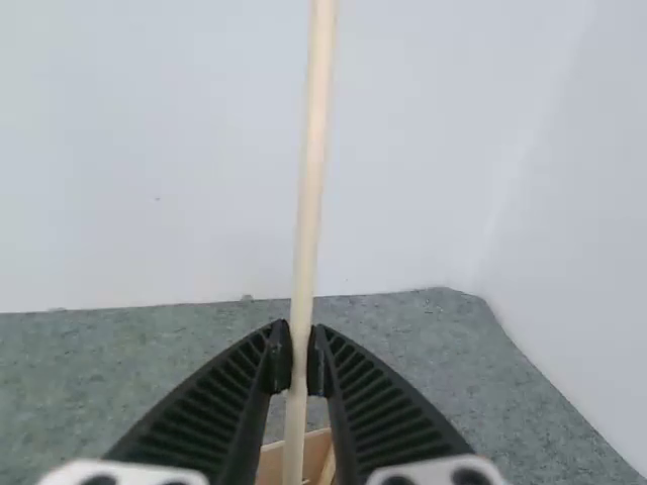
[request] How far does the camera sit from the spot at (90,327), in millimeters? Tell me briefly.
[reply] Approximately 433 mm.
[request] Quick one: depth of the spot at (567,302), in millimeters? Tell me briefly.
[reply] Roughly 505 mm from the viewpoint.
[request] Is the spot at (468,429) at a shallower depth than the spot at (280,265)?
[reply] Yep.
